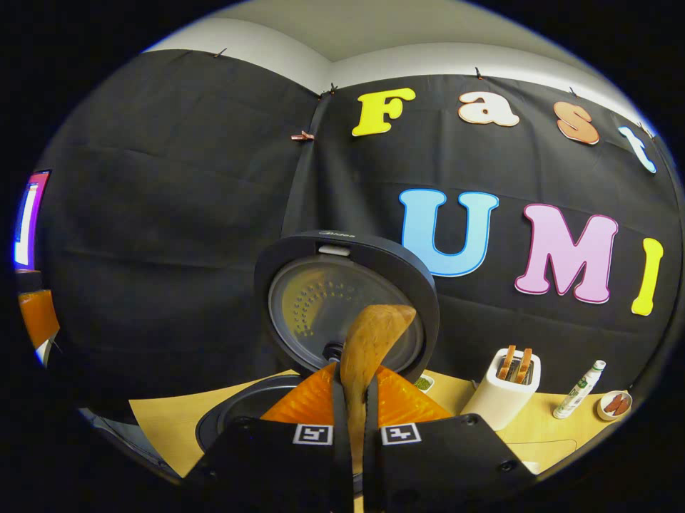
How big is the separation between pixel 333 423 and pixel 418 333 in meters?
0.151

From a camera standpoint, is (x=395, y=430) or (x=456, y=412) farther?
(x=456, y=412)

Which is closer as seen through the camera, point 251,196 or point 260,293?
point 260,293

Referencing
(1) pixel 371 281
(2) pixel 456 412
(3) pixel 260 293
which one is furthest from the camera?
(2) pixel 456 412

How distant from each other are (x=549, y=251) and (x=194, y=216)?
1225 mm

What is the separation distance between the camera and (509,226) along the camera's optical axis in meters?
0.553

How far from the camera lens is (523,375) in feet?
0.895

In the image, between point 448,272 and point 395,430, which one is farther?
point 448,272

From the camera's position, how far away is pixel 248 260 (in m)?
0.804

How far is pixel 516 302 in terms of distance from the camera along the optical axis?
52.0 centimetres

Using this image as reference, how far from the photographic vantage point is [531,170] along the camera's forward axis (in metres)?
0.502

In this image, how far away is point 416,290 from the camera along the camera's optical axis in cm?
18.1

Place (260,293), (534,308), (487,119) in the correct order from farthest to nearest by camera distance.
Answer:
(487,119)
(534,308)
(260,293)

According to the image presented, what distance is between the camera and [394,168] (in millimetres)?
773

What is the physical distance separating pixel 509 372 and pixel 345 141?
3.613ft

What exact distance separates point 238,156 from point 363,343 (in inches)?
38.09

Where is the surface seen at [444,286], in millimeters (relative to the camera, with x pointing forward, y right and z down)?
(656, 316, 106)

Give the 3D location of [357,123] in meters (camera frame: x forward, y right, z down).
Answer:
(0.875, 0.058, -0.687)

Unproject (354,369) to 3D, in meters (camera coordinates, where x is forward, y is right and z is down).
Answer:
(0.104, 0.005, 0.066)

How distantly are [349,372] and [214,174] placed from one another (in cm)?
94.6

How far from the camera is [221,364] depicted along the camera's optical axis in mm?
806

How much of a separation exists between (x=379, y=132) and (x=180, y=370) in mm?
1512

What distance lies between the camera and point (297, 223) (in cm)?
89.4
